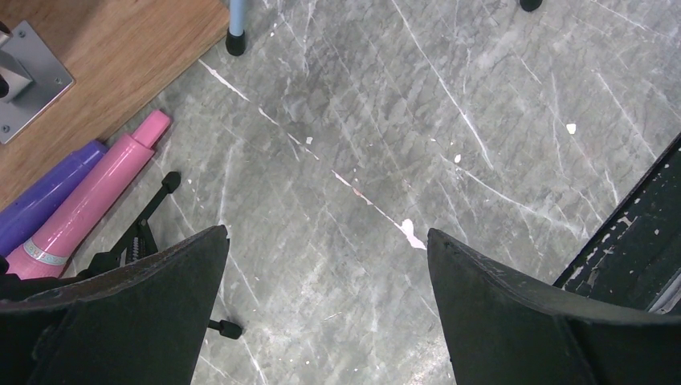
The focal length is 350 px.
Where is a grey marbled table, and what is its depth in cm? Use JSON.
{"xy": [418, 120], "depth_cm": 33.2}
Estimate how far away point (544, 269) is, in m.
0.305
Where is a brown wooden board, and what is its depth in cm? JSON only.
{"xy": [121, 56], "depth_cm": 36.1}
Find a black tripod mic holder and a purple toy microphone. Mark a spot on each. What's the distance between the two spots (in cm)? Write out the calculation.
Black tripod mic holder: at (137, 236), depth ≈ 32.4 cm
Purple toy microphone: at (41, 201), depth ≈ 33.1 cm
Difference in the image plane ≈ 10.4 cm
Depth difference = 33.1 - 32.4 = 0.7 cm
Straight-line distance = √(difference in the image plane² + depth difference²) = √(10.4² + 0.7²) = 10.4 cm
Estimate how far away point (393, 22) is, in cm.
34.7
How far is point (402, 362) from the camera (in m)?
0.308
